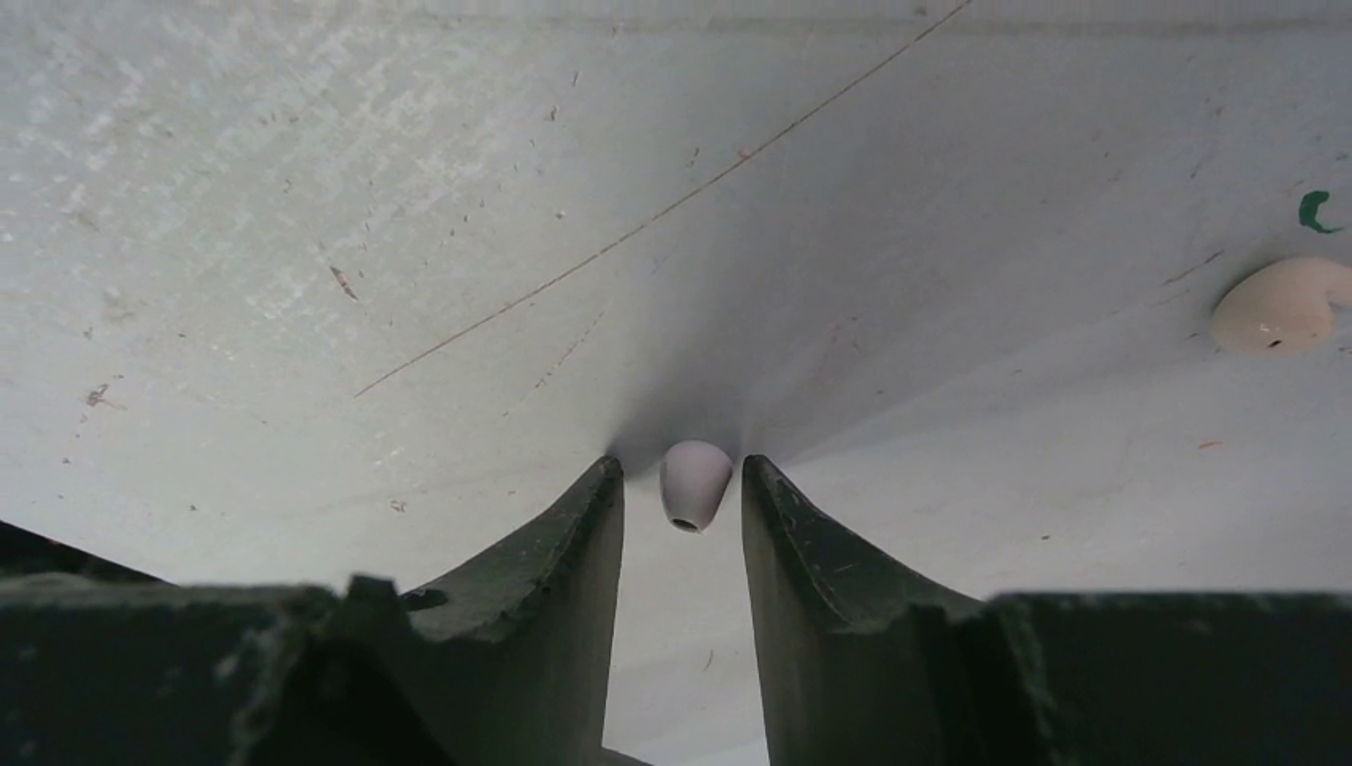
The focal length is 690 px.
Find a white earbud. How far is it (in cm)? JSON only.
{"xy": [697, 463], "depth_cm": 14.3}
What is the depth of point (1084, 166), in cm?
10.4
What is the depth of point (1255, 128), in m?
0.101
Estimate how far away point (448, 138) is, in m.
0.095
